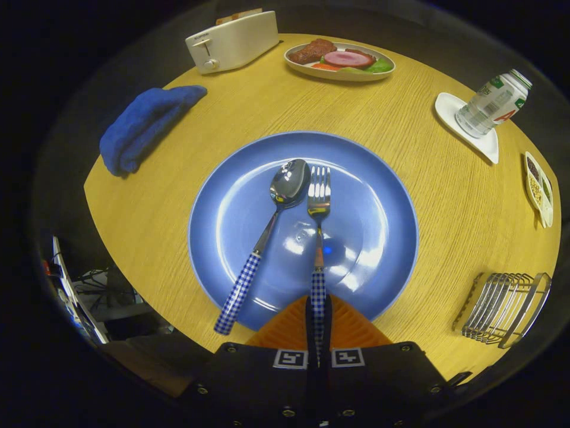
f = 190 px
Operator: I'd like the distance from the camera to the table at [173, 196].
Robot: 21.8 cm
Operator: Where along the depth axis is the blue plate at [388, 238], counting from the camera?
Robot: 15.7 cm
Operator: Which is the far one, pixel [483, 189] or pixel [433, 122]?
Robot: Pixel [433, 122]
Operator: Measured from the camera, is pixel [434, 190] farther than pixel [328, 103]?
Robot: No
